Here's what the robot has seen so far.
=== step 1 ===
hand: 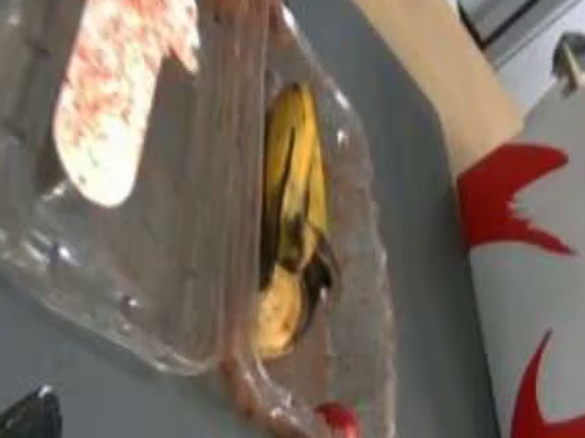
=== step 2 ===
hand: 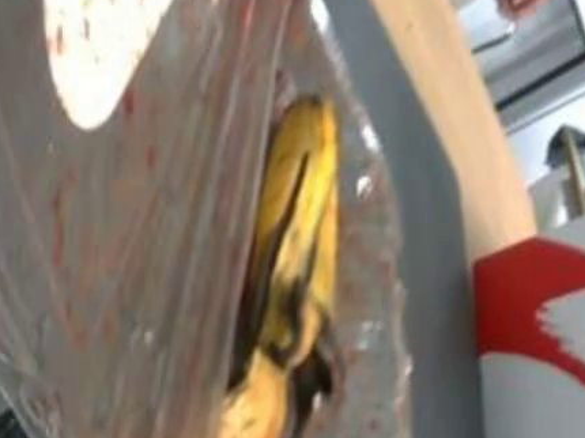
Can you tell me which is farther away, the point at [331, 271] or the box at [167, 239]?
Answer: point at [331, 271]
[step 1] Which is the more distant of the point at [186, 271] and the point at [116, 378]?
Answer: point at [186, 271]
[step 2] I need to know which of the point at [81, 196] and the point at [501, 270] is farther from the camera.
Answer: point at [501, 270]
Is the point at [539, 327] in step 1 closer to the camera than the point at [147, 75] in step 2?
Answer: no
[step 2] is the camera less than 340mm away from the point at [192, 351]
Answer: yes
